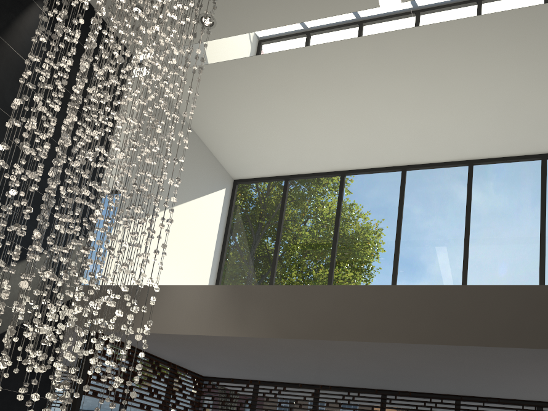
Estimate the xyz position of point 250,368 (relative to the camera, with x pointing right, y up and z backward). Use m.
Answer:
(-0.29, -1.89, -6.05)

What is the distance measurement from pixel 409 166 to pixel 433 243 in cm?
122

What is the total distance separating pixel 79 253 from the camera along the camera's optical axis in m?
3.94

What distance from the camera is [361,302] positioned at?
4.42m

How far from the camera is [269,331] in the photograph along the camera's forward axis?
4600mm

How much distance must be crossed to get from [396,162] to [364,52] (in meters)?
2.01

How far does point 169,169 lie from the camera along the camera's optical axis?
7.02m

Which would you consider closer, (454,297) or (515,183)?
(454,297)

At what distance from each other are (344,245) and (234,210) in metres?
1.93

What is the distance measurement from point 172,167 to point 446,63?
11.2 ft

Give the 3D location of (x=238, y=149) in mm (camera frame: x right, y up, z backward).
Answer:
(-497, 755, -7893)

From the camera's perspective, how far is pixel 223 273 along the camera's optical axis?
7910mm

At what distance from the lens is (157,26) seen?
5.11 meters

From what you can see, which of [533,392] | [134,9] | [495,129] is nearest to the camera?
[533,392]

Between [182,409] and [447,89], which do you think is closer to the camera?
[447,89]

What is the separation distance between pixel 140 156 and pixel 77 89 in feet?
2.42

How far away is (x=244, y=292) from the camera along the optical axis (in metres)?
4.89

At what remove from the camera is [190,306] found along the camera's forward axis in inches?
199

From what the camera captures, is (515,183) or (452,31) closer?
(452,31)

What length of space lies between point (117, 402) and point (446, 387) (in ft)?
11.8

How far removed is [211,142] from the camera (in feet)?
25.7

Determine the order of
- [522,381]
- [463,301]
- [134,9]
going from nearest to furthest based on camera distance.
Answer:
[463,301], [522,381], [134,9]

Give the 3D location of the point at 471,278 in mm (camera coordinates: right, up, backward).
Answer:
(2447, -886, -6503)
